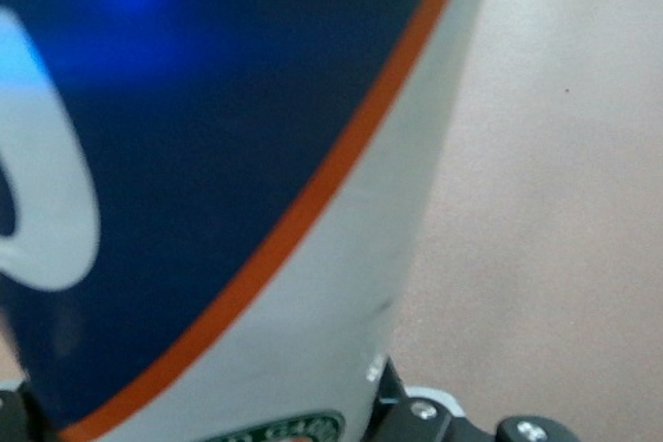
Query: whats the distance gripper tips -> the can at (226, 148)
Measure in cm. Round it. Tell me briefly.
Result: The gap from the gripper tips to the can at (226, 148) is around 13 cm.
